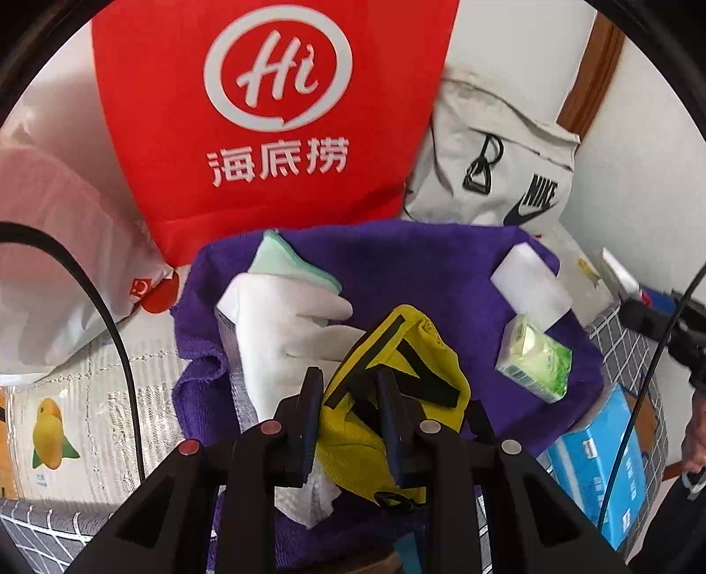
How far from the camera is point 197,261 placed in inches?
6.79

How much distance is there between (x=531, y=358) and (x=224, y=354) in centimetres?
21.8

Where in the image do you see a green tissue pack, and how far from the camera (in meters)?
(534, 361), 0.176 meters

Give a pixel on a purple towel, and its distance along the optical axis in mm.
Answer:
[397,256], 234 mm

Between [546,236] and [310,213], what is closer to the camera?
[310,213]

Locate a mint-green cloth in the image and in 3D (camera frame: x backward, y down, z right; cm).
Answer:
(287, 261), at (-17.5, -3.0, -4.0)

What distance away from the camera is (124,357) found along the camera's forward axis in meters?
0.157

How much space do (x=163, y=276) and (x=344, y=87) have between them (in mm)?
208

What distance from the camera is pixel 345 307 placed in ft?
0.583

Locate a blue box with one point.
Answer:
[605,459]

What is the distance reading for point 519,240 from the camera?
258 mm

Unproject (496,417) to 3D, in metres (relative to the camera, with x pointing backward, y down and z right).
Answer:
(-0.176, 0.086, 0.115)

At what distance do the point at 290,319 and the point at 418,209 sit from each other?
20.0 cm

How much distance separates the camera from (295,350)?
5.38 inches

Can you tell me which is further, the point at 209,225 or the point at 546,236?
the point at 546,236

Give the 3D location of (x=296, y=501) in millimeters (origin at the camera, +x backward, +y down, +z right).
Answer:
(-104, 93, -25)

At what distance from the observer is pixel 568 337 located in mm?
209

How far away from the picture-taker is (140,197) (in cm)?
14.0

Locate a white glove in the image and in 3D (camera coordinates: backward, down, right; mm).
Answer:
[274, 318], at (-138, 6, -38)

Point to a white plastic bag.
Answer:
(44, 264)

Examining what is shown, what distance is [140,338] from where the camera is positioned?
0.555 ft

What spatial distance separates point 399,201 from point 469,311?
11.9 centimetres
